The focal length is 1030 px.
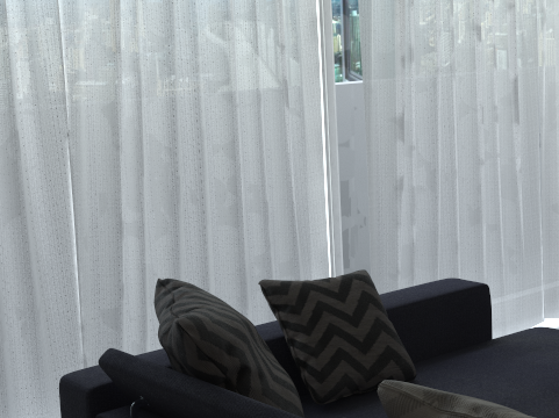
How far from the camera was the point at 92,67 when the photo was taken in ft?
11.1

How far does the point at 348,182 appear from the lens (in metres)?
4.36

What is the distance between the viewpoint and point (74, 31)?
3.28 meters

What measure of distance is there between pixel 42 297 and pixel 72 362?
0.25 meters

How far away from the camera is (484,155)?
14.8 ft

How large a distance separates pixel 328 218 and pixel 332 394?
1308 millimetres

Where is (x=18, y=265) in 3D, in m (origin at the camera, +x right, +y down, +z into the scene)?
(-0.83, 0.18, 3.21)

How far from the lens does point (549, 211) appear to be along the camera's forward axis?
492 centimetres

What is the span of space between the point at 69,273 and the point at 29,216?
23 centimetres

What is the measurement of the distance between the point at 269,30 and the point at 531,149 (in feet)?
5.21

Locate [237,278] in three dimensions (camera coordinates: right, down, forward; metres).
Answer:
(-0.16, 0.25, 3.77)

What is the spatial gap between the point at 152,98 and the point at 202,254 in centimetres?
59

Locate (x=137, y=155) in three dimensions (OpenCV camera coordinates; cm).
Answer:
(-48, -18, 347)

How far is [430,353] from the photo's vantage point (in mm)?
3528

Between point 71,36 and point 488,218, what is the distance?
2195mm

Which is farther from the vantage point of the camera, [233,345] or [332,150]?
[332,150]

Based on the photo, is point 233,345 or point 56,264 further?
point 56,264

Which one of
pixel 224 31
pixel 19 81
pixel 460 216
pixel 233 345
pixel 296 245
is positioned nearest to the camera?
pixel 233 345

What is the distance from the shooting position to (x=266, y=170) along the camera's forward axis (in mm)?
3886

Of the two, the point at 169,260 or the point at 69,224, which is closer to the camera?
the point at 69,224

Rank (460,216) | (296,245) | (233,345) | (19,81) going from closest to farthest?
(233,345) → (19,81) → (296,245) → (460,216)

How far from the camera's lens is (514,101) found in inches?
182

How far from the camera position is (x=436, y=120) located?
14.1ft
